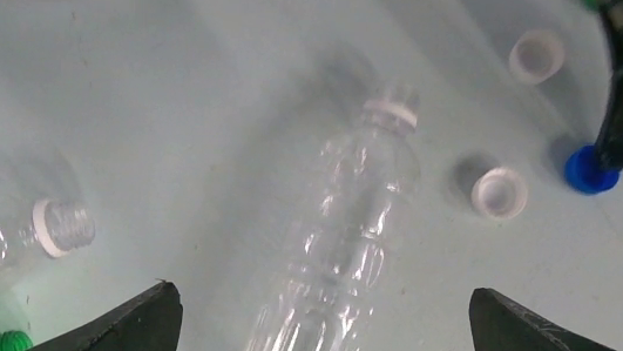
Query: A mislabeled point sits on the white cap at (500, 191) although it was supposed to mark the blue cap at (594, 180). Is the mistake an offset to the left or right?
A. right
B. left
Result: B.
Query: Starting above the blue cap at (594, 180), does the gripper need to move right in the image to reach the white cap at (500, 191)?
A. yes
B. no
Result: B.
